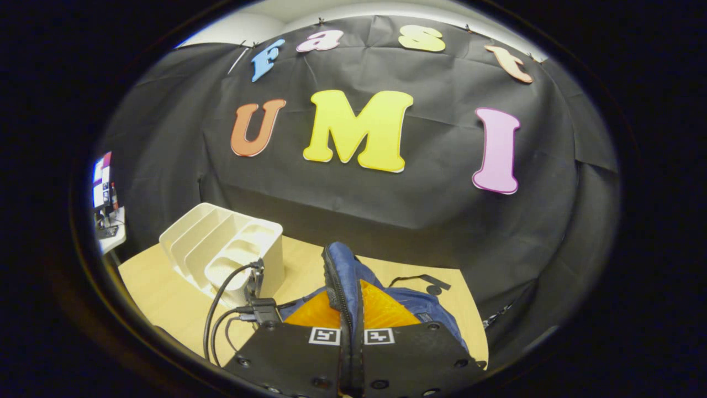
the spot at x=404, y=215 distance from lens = 55.2 centimeters
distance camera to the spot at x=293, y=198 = 65.3 centimeters
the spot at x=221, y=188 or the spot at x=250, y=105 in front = the spot at x=250, y=105
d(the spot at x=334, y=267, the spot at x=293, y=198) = 57.9 centimeters
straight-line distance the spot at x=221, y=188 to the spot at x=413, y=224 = 96.2 centimeters
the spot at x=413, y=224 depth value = 54.8 centimeters
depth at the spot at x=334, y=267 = 12.3 centimeters
